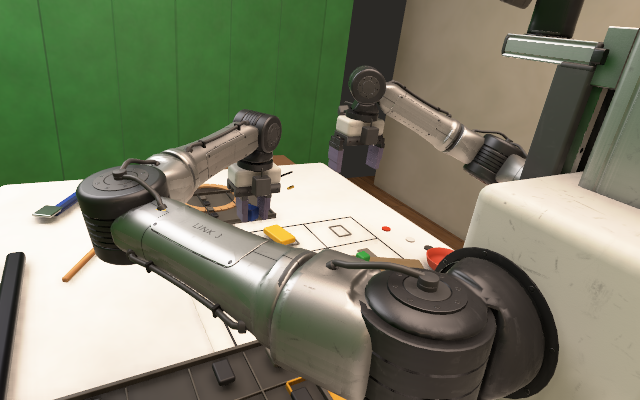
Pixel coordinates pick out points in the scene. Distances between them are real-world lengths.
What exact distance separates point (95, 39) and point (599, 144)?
225.4cm

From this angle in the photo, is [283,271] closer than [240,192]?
Yes

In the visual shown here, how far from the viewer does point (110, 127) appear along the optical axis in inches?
86.20

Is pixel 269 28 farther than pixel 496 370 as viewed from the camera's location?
Yes

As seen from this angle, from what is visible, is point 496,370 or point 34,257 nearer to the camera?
point 496,370

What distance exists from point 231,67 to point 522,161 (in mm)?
1963

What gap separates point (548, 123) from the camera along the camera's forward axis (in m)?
0.416

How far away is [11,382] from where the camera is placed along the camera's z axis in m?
0.634

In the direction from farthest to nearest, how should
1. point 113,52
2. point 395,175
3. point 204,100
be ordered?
point 395,175 → point 204,100 → point 113,52

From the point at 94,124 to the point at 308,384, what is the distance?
78.91 inches

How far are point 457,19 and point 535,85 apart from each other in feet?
2.524

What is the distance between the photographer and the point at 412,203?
10.941 feet

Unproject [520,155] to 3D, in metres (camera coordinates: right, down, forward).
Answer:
(0.413, -0.092, 0.835)

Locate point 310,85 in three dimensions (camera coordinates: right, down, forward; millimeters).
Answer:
(-63, -757, 2678)

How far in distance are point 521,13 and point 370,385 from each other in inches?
104.86

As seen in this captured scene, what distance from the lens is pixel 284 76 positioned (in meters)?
2.563

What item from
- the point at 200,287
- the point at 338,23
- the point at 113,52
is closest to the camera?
the point at 200,287

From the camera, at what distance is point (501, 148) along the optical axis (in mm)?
835

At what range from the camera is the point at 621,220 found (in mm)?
307

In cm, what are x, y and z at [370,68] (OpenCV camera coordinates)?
(10.1, -26.2, 80.7)

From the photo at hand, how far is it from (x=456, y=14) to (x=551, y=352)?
2.911 m

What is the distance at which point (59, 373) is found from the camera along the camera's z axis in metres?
0.659

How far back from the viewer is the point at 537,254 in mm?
314
